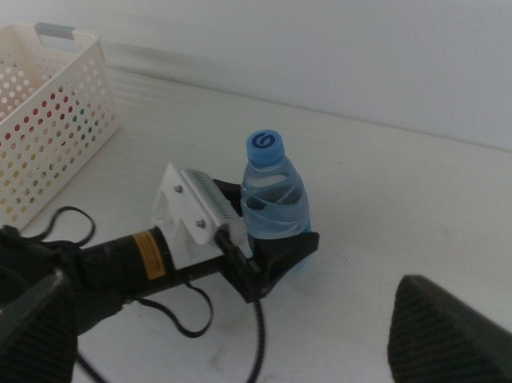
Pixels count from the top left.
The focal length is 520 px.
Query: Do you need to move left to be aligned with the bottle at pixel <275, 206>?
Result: no
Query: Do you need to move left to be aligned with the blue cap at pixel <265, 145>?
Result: no
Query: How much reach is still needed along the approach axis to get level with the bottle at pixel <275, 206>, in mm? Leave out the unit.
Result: 325
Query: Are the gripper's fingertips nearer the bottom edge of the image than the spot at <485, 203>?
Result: yes
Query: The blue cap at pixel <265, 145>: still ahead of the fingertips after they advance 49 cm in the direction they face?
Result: no
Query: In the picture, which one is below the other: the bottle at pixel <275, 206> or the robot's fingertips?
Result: the robot's fingertips
